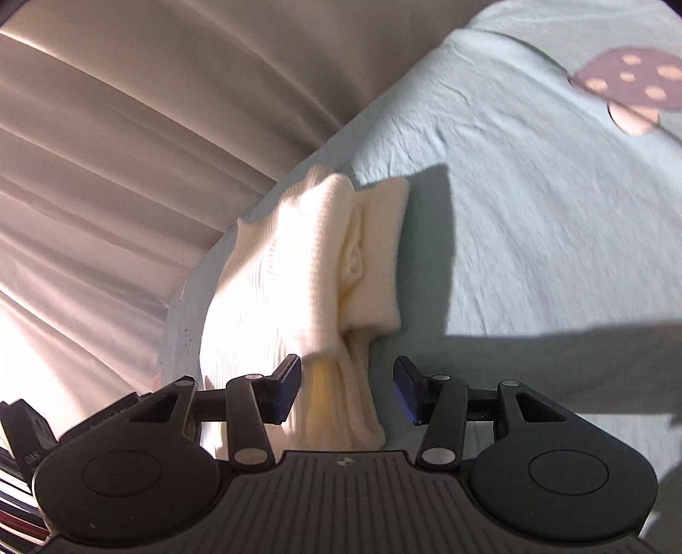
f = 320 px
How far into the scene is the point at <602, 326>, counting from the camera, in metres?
0.092 metres
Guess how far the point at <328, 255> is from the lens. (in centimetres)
16.3 centimetres
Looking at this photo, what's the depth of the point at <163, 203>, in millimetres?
495 millimetres
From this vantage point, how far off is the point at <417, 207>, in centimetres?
19.6 centimetres
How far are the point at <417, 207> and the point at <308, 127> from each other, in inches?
12.7 inches
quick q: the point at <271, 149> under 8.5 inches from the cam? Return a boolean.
false
